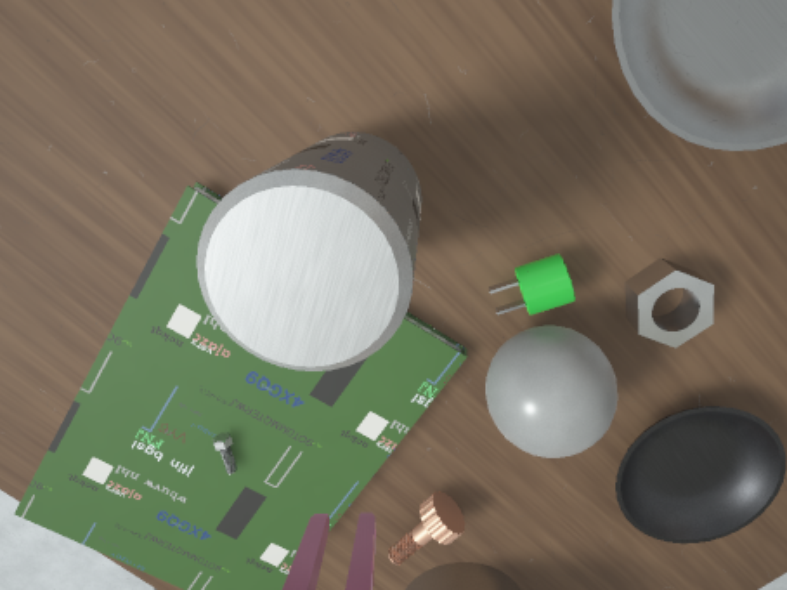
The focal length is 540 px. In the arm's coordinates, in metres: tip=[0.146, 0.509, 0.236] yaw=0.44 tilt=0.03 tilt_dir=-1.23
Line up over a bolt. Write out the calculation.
Bolt: at (226, 452)
Going straight down, the gripper lands at: (399, 250)
Offset right in the picture ~ -0.101 m
Offset up in the picture ~ -0.116 m
Picture right, in the arm's axes = (cos(yaw), sin(yaw)) = (cos(0.44), sin(0.44)) = (0.905, 0.426)
Picture up, in the arm's axes = (-sin(yaw), cos(yaw)) = (-0.426, 0.905)
Move = offset right * picture right + offset up * picture up = -0.101 * (0.905, 0.426) + (-0.116) * (-0.426, 0.905) = (-0.042, -0.148) m
Target = tip + move = (0.146, 0.509) + (-0.042, -0.148) = (0.104, 0.361) m
Distance to move = sqrt((-0.042)**2 + (-0.148)**2) = 0.154 m
Lined up before the move (within 0.02 m)? 0.154 >= 0.02, so no
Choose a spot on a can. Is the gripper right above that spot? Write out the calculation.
Can: at (316, 254)
Going straight down, the gripper lands at: (399, 250)
Offset right in the picture ~ -0.017 m
Offset up in the picture ~ 0.038 m
Picture right, in the arm's axes = (cos(yaw), sin(yaw)) = (cos(0.44), sin(0.44)) = (0.905, 0.426)
Picture up, in the arm's axes = (-sin(yaw), cos(yaw)) = (-0.426, 0.905)
Move = offset right * picture right + offset up * picture up = -0.017 * (0.905, 0.426) + 0.038 * (-0.426, 0.905) = (-0.032, 0.027) m
Target = tip + move = (0.146, 0.509) + (-0.032, 0.027) = (0.114, 0.536) m
Distance to move = sqrt((-0.032)**2 + 0.027**2) = 0.042 m
Lined up (within 0.02 m)? 0.042 >= 0.02, so no
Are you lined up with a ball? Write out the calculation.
Ball: at (552, 391)
Going straight down, the gripper lands at: (399, 250)
Offset right in the picture ~ 0.072 m
Offset up in the picture ~ -0.047 m
Picture right, in the arm's axes = (cos(yaw), sin(yaw)) = (cos(0.44), sin(0.44)) = (0.905, 0.426)
Picture up, in the arm's axes = (-sin(yaw), cos(yaw)) = (-0.426, 0.905)
Move = offset right * picture right + offset up * picture up = 0.072 * (0.905, 0.426) + (-0.047) * (-0.426, 0.905) = (0.085, -0.012) m
Target = tip + move = (0.146, 0.509) + (0.085, -0.012) = (0.231, 0.497) m
Distance to move = sqrt(0.085**2 + (-0.012)**2) = 0.086 m
Lined up (within 0.02 m)? 0.086 >= 0.02, so no
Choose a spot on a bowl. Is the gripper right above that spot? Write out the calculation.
Bowl: at (756, 44)
Going straight down, the gripper lands at: (399, 250)
Offset right in the picture ~ 0.167 m
Offset up in the picture ~ 0.103 m
Picture right, in the arm's axes = (cos(yaw), sin(yaw)) = (cos(0.44), sin(0.44)) = (0.905, 0.426)
Picture up, in the arm's axes = (-sin(yaw), cos(yaw)) = (-0.426, 0.905)
Move = offset right * picture right + offset up * picture up = 0.167 * (0.905, 0.426) + 0.103 * (-0.426, 0.905) = (0.107, 0.164) m
Target = tip + move = (0.146, 0.509) + (0.107, 0.164) = (0.253, 0.673) m
Distance to move = sqrt(0.107**2 + 0.164**2) = 0.196 m
Lined up (within 0.02 m)? 0.196 >= 0.02, so no
